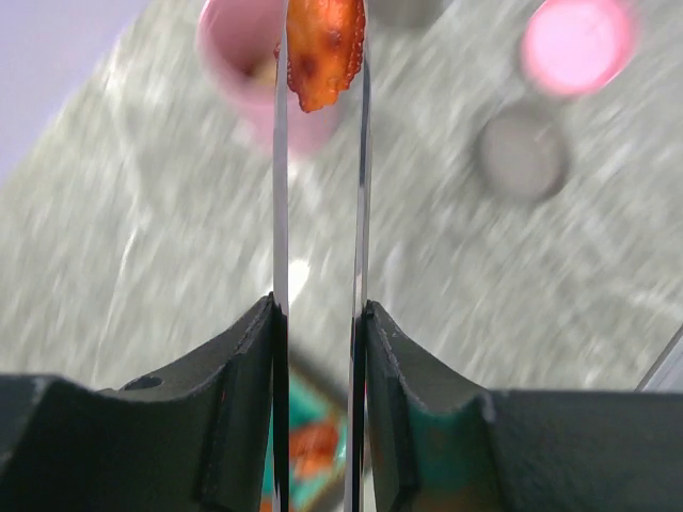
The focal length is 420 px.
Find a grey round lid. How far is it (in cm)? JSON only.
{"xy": [523, 157], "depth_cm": 46.5}
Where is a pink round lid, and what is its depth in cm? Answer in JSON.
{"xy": [577, 43], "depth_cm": 46.8}
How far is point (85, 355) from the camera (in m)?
0.456
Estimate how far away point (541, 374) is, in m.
0.464
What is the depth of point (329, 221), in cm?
46.6
